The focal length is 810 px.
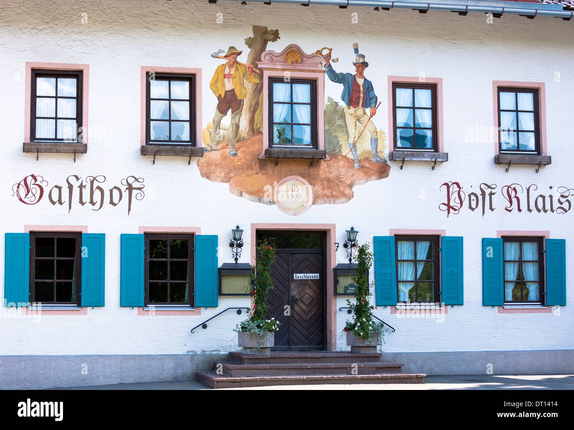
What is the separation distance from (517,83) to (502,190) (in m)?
2.05

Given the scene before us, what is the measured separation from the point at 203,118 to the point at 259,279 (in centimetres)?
309

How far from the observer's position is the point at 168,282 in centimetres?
1382

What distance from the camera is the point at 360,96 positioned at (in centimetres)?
1455

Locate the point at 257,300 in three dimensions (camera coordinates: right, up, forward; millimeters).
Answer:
(-461, -1343, 12821)

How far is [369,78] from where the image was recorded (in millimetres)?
14593

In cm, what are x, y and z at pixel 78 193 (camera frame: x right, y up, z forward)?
(-347, 36, 1358)

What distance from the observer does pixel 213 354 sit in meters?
13.6

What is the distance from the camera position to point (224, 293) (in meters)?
13.7

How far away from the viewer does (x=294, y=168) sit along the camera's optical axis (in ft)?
46.5

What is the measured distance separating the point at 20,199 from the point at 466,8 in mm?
8234

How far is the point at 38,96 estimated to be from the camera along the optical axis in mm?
13761

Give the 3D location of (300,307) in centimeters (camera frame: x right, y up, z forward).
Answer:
(24, -165, 1445)

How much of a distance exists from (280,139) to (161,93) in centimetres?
221

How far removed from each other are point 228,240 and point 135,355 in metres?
2.45

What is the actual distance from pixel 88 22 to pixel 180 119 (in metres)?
2.24

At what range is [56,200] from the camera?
13.5 m

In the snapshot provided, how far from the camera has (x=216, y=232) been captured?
13.9 meters
